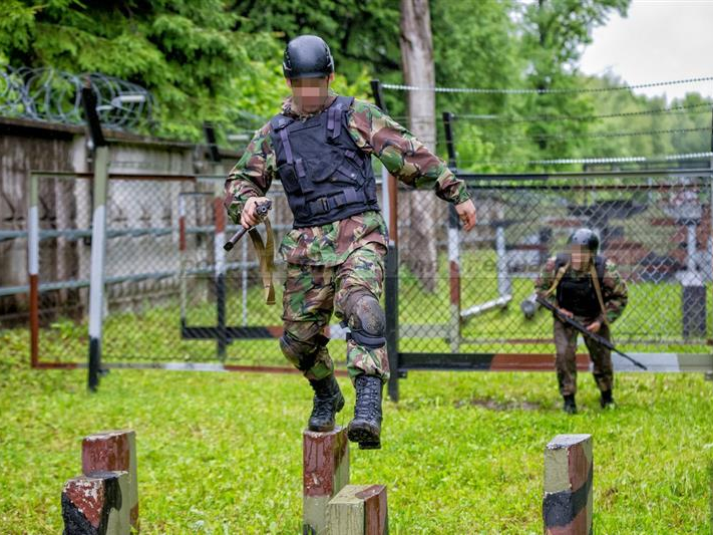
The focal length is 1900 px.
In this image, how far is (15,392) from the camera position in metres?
17.6

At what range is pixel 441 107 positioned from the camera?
4998 cm

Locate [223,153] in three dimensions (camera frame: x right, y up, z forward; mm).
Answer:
(-2246, 1925, 32011)

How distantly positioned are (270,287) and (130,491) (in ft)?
5.92

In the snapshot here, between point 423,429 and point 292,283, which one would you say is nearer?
point 292,283

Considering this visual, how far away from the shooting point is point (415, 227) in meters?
26.5

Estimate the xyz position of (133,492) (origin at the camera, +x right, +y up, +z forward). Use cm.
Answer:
(-95, -96, 815)

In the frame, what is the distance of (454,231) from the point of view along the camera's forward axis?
740 inches

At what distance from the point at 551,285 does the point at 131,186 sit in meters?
12.4

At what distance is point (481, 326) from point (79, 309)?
8200mm

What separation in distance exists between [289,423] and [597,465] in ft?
12.0

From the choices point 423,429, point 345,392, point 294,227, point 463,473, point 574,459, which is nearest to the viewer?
point 574,459

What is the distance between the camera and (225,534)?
31.2ft

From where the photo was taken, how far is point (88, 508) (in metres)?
6.53

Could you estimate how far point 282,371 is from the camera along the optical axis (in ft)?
53.5

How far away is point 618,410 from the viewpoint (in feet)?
48.3

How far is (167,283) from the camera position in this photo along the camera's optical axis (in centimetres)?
2704

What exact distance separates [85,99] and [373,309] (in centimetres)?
832

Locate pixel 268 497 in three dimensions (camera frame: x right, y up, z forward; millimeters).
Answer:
(-499, -1298, 10742)

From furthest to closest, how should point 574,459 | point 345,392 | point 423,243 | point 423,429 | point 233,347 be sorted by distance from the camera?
point 423,243, point 233,347, point 345,392, point 423,429, point 574,459

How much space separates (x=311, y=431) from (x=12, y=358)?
1107cm

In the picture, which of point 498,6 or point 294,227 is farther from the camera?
point 498,6

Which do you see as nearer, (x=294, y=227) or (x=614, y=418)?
(x=294, y=227)
